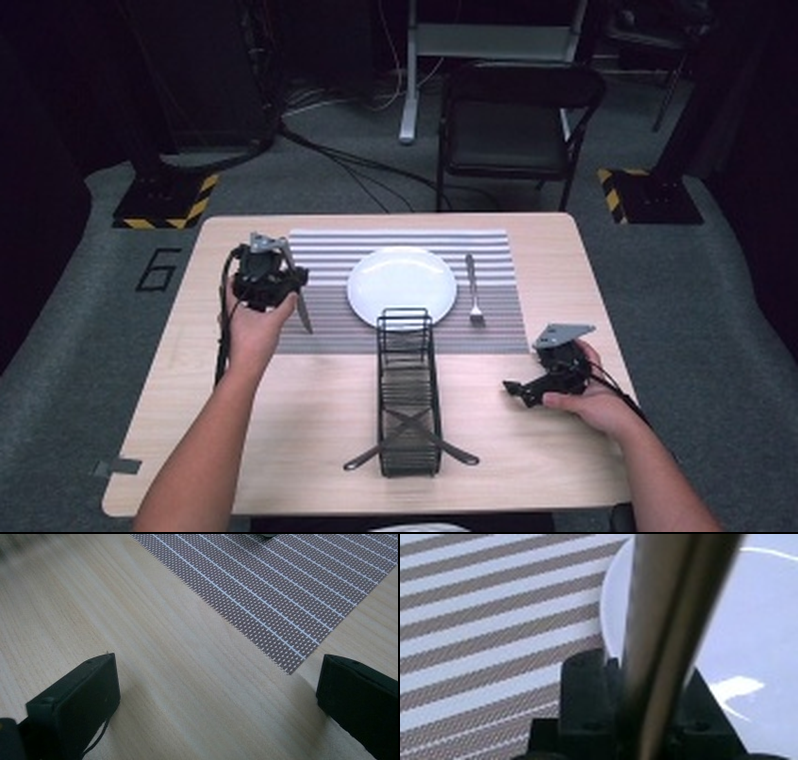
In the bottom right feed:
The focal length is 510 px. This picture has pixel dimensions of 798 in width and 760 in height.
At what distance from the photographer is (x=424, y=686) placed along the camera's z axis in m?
0.266

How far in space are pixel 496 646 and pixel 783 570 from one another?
188 mm

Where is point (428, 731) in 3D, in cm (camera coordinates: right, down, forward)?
(-8.6, 4.2, 25.1)

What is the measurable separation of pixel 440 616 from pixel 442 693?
0.174 ft

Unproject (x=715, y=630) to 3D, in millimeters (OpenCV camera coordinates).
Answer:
(67, -9, 296)

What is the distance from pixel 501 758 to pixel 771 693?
0.146m

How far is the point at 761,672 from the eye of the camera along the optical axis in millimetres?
281

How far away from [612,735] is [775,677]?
0.222 meters

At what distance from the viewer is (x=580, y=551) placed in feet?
1.100

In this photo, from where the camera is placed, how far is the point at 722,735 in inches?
3.09

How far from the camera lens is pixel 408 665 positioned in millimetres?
273

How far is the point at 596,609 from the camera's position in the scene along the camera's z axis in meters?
0.306

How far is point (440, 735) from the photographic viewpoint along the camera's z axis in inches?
9.84

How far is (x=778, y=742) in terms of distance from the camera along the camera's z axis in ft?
0.837

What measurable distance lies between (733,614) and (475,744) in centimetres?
16.7

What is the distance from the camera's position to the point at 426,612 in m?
0.296

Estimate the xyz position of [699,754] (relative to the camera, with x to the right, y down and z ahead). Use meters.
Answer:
(0.016, 0.017, 0.079)
